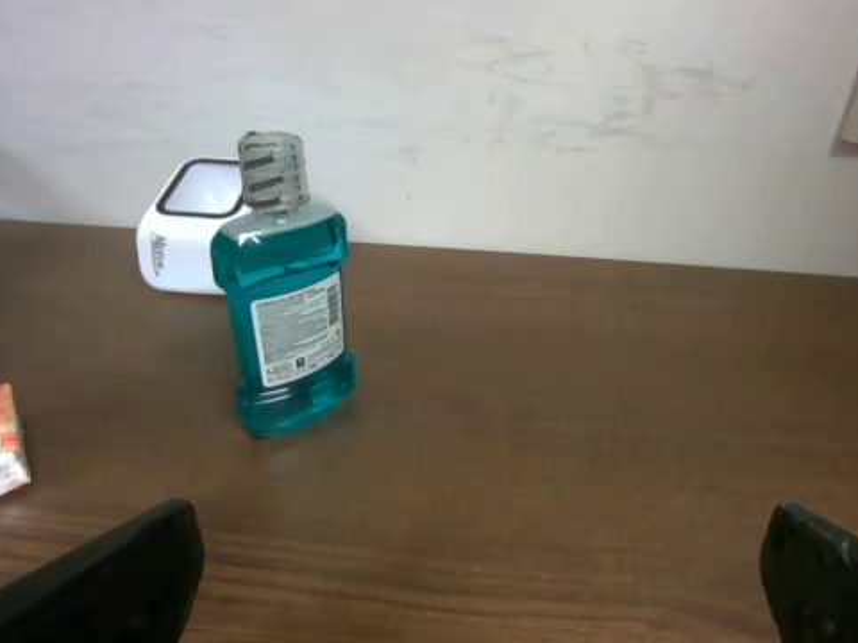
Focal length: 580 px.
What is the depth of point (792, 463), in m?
0.362
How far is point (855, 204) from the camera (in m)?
0.608
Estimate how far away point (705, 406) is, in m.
0.410
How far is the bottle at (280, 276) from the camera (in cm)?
33.4
